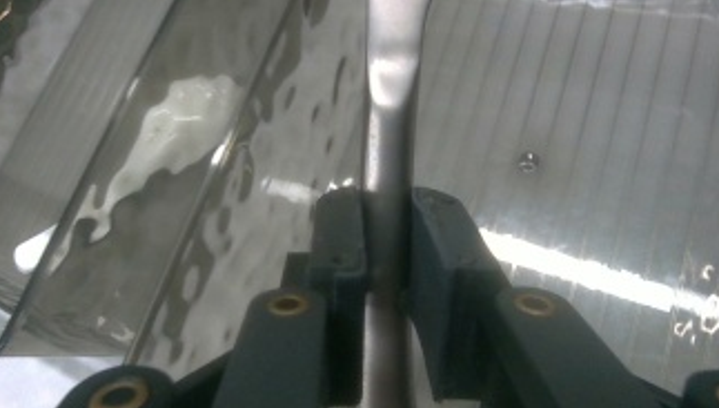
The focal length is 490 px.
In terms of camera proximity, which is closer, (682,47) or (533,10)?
(682,47)

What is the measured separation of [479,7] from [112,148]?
16.2cm

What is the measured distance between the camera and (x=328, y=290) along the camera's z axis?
2.62 inches

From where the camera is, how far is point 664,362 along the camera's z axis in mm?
157

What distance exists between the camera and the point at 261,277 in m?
0.202

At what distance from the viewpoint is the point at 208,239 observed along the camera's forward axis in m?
0.208

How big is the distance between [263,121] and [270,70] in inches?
0.91

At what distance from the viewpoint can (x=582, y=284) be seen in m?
0.170

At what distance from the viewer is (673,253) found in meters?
0.166

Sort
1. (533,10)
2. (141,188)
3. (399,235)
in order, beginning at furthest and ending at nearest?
(533,10) > (141,188) > (399,235)

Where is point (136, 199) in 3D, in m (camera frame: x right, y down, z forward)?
(-0.077, -0.002, 0.165)

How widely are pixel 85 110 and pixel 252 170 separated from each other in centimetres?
11.4

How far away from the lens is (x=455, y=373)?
73 mm

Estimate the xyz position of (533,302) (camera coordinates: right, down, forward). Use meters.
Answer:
(0.024, 0.014, 0.068)

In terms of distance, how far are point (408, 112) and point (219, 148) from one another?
0.130 meters

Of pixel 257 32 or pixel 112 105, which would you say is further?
pixel 112 105

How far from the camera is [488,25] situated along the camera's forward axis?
210mm

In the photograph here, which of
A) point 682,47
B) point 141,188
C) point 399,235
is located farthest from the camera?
point 682,47

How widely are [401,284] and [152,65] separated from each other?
11.6 centimetres

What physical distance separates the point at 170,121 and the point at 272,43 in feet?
0.213

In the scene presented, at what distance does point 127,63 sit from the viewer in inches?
10.17

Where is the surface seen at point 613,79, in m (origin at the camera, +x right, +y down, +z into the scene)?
(0.098, -0.049, 0.190)

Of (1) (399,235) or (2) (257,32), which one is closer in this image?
(1) (399,235)
